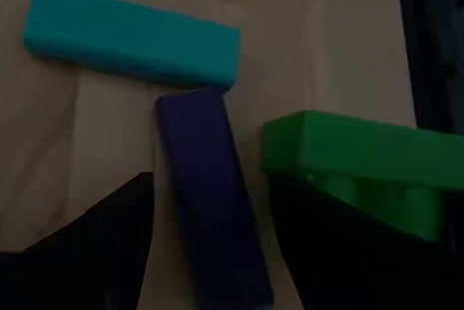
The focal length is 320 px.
quick check: the cyan block near [134, 35] left or right of the tool tip
That's left.
how far left-right is the green block near [363, 159] relative to the hand
Measure in cm.
About 4.7 centimetres right.
Sideways adjustment for the dark purple block near [208, 204] (cm)?
Looks like 0.3 centimetres left.
Moving forward 0.96 centimetres along where it's aimed, does the hand stay short of the cyan block near [134, 35]? (Y/N)
Y.
What's the camera's distance to the dark purple block near [208, 204] (cm)?
That's 10.8 centimetres.
